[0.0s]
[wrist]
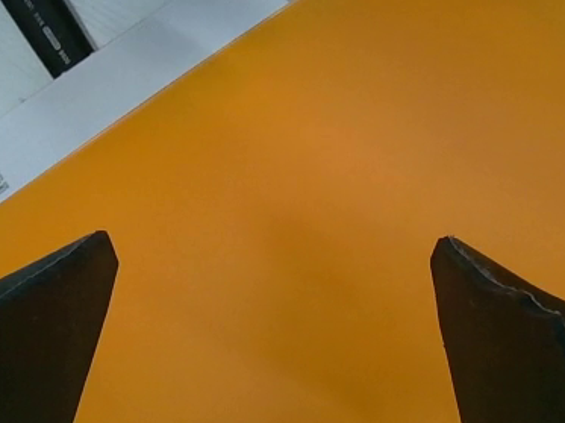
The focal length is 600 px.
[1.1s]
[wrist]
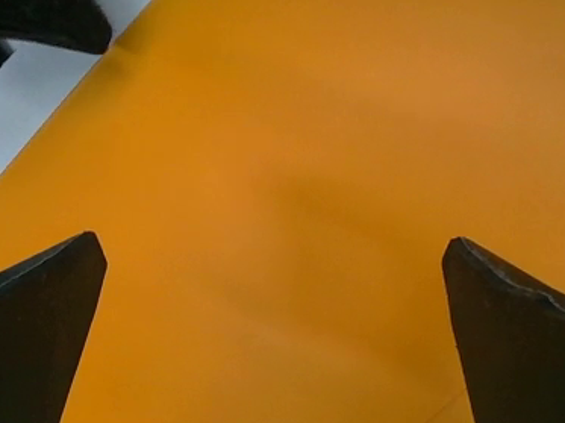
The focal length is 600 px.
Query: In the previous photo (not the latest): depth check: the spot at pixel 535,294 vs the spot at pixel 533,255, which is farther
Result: The spot at pixel 533,255.
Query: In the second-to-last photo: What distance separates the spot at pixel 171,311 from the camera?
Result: 26.7 cm.
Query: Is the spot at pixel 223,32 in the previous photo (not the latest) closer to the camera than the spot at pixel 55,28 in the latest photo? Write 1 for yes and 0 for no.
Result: 0
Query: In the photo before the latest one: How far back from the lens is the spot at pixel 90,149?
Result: 28.5 cm.
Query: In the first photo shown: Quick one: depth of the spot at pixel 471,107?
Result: 26.0 cm.
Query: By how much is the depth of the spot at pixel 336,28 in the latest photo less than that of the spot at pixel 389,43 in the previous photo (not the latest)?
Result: 3.7 cm.
